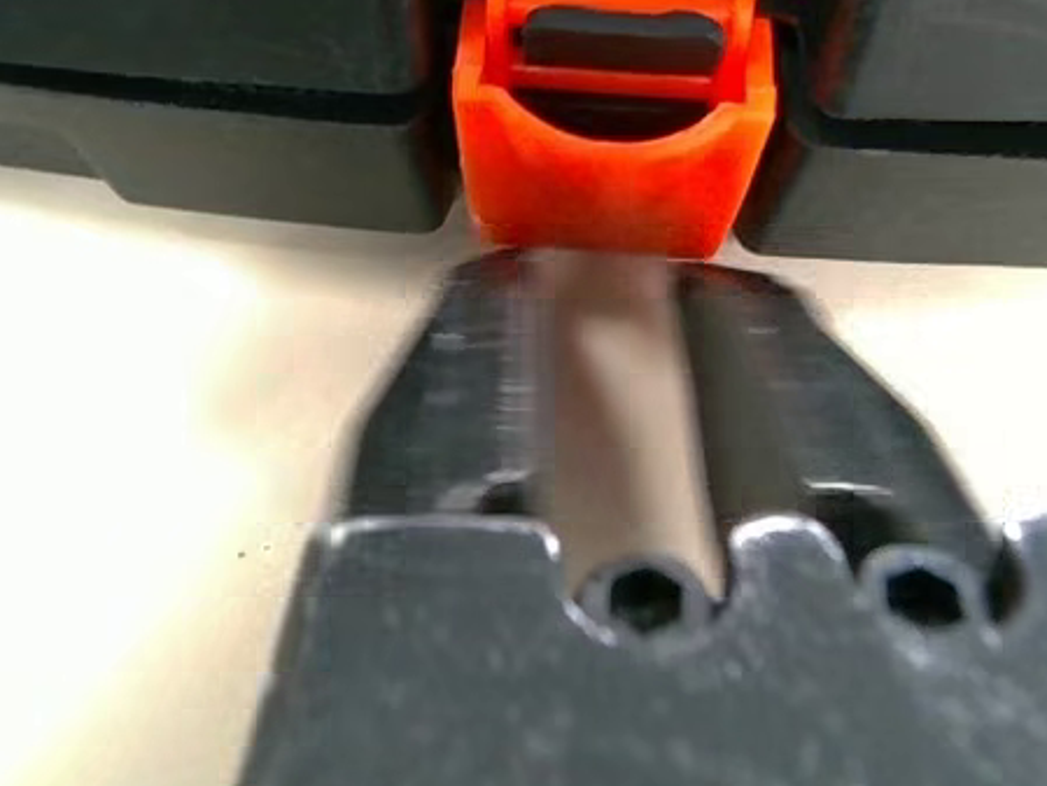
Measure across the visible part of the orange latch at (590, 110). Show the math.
True size ≈ 2.6 cm
Opposite edges: (454, 101), (772, 122)
Apparent size = √((772 − 454)² + (122 − 101)²) = 319 px
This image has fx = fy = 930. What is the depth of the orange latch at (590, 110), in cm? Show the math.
Depth = focal length × true size ÷ apparent size = 930 × 2.6 ÷ 319 = 7.6 cm
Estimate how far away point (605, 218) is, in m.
0.087
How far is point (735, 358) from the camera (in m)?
0.078
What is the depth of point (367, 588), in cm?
5.6
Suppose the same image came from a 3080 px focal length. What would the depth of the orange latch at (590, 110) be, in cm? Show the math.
Depth = focal length × true size ÷ apparent size = 3080 × 2.6 ÷ 319 = 25.1 cm
